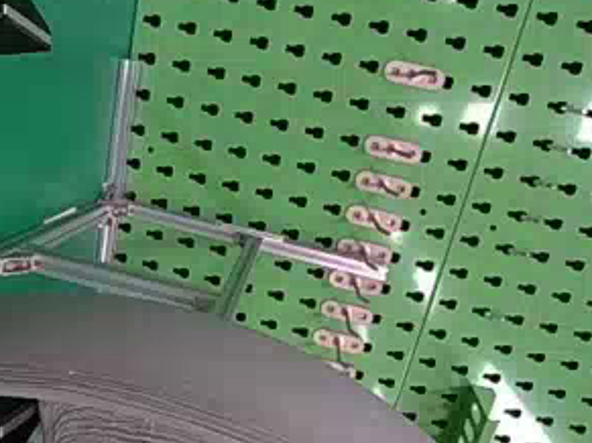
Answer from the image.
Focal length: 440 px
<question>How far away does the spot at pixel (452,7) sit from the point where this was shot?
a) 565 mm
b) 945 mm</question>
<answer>a)</answer>
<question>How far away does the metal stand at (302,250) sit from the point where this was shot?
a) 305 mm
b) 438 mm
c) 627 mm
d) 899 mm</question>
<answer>c)</answer>
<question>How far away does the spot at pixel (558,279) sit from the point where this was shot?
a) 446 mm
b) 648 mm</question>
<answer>b)</answer>
